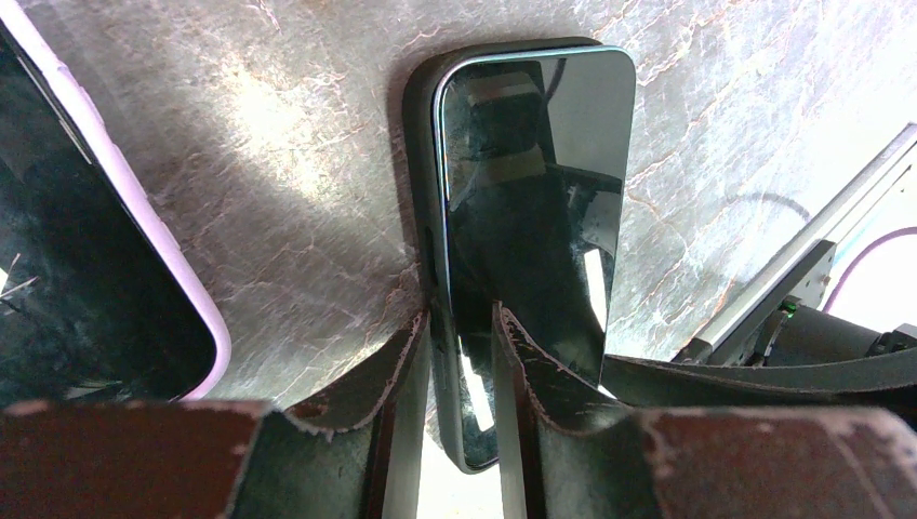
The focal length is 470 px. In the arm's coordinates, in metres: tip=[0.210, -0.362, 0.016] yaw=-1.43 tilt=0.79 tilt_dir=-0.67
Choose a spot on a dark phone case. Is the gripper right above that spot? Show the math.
Dark phone case: pixel (419, 195)
Where the gripper would land: (460, 319)
Gap right in the picture ~ -0.011 m
Gap up in the picture ~ 0.041 m
Picture right, in the arm's axes = (cos(yaw), sin(yaw)) = (cos(-1.43), sin(-1.43)) = (0.140, -0.990)
Picture up, in the arm's axes = (-sin(yaw), cos(yaw)) = (0.990, 0.140)
Move = gap right * picture right + gap up * picture up = -0.011 * (0.140, -0.990) + 0.041 * (0.990, 0.140) = (0.039, 0.017) m
Goal = tip + move = (0.210, -0.362) + (0.039, 0.017) = (0.249, -0.345) m
Length of the move = sqrt(0.039**2 + 0.017**2) = 0.043 m
Lined up (within 0.02 m)? 0.043 >= 0.02, so no
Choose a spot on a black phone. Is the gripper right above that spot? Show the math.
Black phone: pixel (541, 184)
Where the gripper would land: (460, 319)
Gap right in the picture ~ 0.027 m
Gap up in the picture ~ 0.042 m
Picture right, in the arm's axes = (cos(yaw), sin(yaw)) = (cos(-1.43), sin(-1.43)) = (0.140, -0.990)
Picture up, in the arm's axes = (-sin(yaw), cos(yaw)) = (0.990, 0.140)
Move = gap right * picture right + gap up * picture up = 0.027 * (0.140, -0.990) + 0.042 * (0.990, 0.140) = (0.045, -0.021) m
Goal = tip + move = (0.210, -0.362) + (0.045, -0.021) = (0.255, -0.383) m
Length of the move = sqrt(0.045**2 + (-0.021)**2) = 0.050 m
Lined up (within 0.02 m)? 0.050 >= 0.02, so no
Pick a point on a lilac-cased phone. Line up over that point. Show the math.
Lilac-cased phone: pixel (108, 292)
Where the gripper would land: (460, 319)
Gap right in the picture ~ -0.085 m
Gap up in the picture ~ 0.034 m
Picture right, in the arm's axes = (cos(yaw), sin(yaw)) = (cos(-1.43), sin(-1.43)) = (0.140, -0.990)
Picture up, in the arm's axes = (-sin(yaw), cos(yaw)) = (0.990, 0.140)
Move = gap right * picture right + gap up * picture up = -0.085 * (0.140, -0.990) + 0.034 * (0.990, 0.140) = (0.022, 0.089) m
Goal = tip + move = (0.210, -0.362) + (0.022, 0.089) = (0.232, -0.273) m
Length of the move = sqrt(0.022**2 + 0.089**2) = 0.092 m
Lined up to begin with (within 0.02 m)? 0.092 >= 0.02, so no
